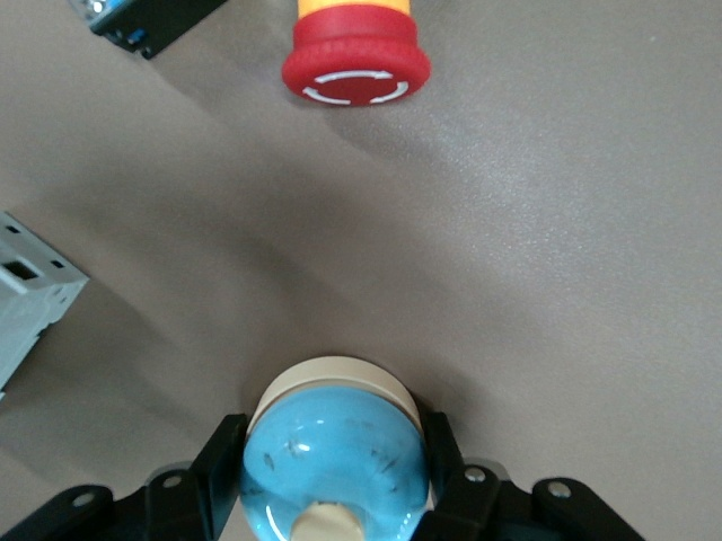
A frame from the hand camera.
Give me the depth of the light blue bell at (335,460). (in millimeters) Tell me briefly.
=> The camera sees the light blue bell at (335,460) at a depth of 119 mm.
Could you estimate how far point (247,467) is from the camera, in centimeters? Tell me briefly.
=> From the lens, point (247,467) is about 12.7 cm away.
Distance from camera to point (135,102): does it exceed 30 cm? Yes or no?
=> no
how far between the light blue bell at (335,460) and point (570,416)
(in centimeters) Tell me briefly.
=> The 3D distance between the light blue bell at (335,460) and point (570,416) comes to 8.5 cm.
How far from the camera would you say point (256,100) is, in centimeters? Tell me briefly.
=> Point (256,100) sits 13.3 cm from the camera.
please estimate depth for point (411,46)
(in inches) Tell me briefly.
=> Relative to the camera, point (411,46) sits at a depth of 4.0 in.
